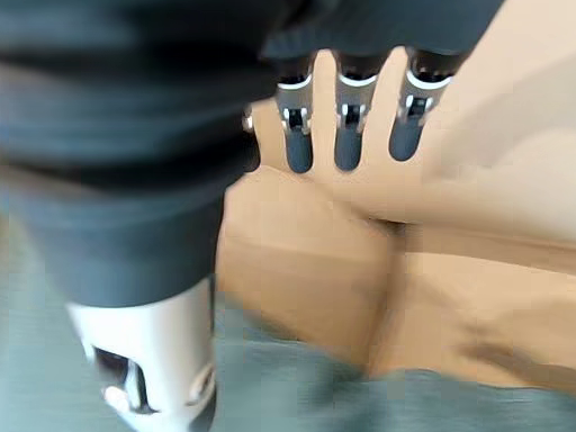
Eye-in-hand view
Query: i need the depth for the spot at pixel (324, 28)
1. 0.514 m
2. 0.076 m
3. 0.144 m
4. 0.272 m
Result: 2.
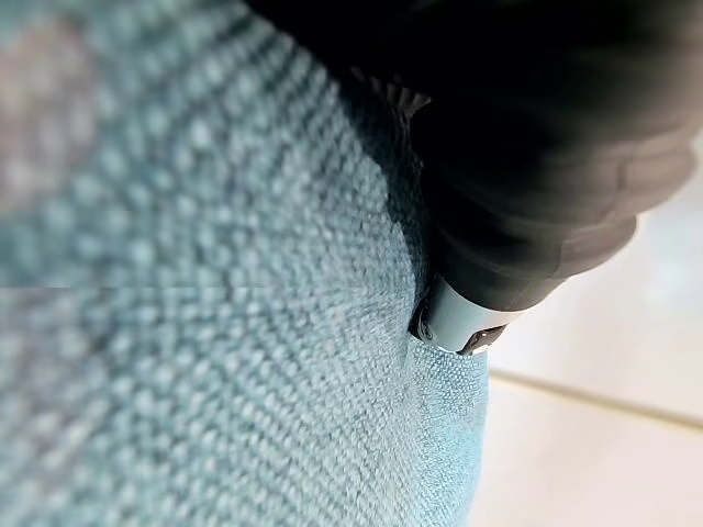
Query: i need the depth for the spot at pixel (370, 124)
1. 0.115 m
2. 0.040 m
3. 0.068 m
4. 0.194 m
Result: 3.
